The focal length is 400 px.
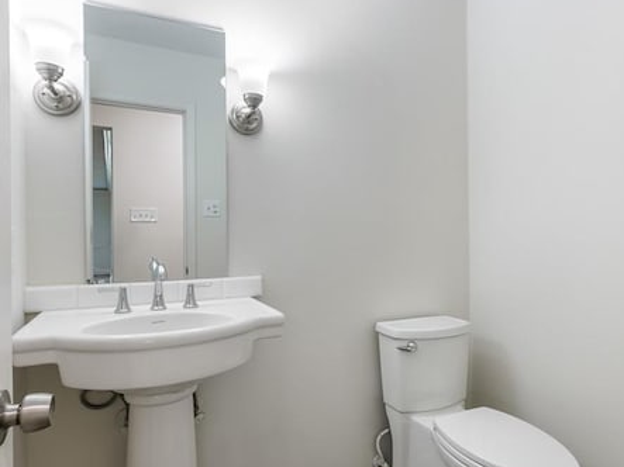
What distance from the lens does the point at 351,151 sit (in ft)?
5.56

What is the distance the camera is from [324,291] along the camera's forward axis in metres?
1.64

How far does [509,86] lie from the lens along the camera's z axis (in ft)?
5.64

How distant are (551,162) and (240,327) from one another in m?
1.33

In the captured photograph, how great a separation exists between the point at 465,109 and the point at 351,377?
138cm

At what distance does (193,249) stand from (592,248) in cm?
144

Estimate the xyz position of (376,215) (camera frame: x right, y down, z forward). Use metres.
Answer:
(0.29, -0.08, 1.74)

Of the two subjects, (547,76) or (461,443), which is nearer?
(461,443)

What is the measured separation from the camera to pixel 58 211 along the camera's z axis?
1.32 m

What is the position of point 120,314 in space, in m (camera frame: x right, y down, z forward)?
(-0.61, 0.26, 1.29)

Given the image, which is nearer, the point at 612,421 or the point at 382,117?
the point at 612,421

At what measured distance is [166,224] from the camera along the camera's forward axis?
4.81 feet

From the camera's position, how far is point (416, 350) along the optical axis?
156 centimetres

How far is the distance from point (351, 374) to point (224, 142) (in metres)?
1.08

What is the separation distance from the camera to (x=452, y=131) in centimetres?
191

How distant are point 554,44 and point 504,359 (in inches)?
52.0

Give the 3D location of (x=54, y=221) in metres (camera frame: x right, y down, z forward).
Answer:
(-0.82, -0.04, 1.31)

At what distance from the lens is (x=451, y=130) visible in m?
1.90

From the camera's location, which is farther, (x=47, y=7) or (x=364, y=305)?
(x=364, y=305)

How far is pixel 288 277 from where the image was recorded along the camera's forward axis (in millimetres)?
1584

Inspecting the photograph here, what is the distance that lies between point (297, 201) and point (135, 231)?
1.97 feet
